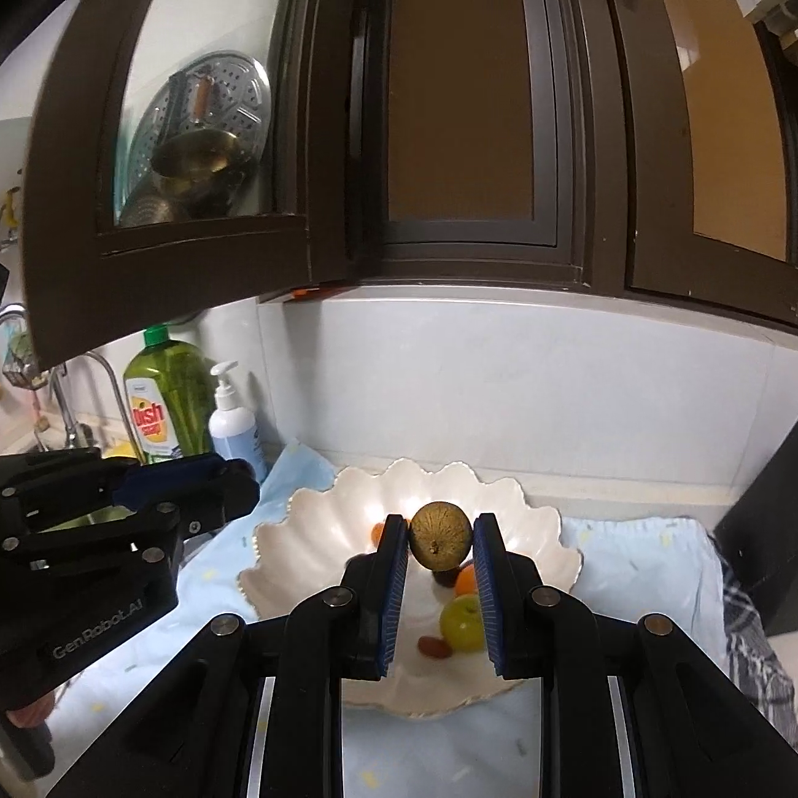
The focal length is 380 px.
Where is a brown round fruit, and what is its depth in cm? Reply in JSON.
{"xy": [439, 536], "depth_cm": 11.6}
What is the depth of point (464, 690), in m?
0.206
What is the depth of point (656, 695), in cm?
4.4
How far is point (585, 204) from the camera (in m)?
0.369
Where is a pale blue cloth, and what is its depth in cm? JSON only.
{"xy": [654, 563], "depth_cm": 32.7}
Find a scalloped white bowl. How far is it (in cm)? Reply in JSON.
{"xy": [303, 552], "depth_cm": 33.9}
